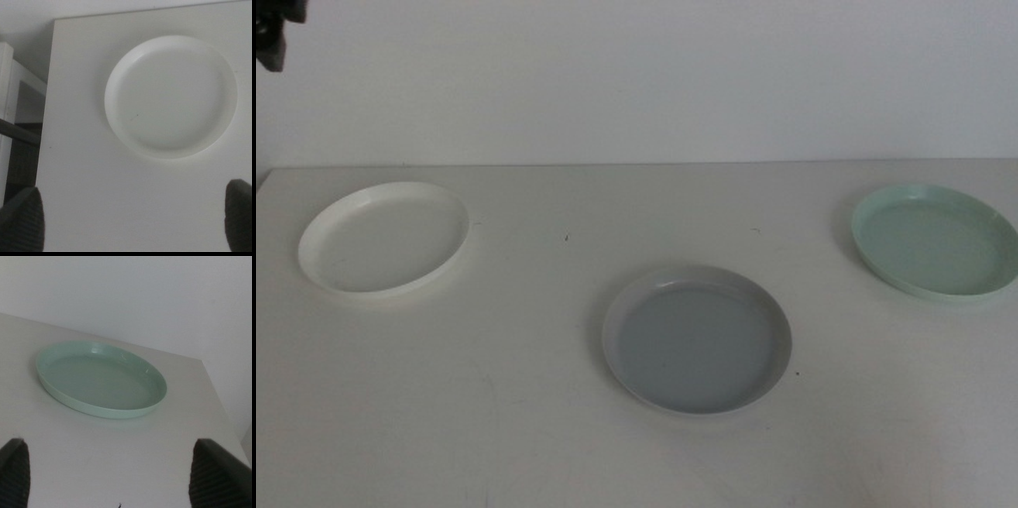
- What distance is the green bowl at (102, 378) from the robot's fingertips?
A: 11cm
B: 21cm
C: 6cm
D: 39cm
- D
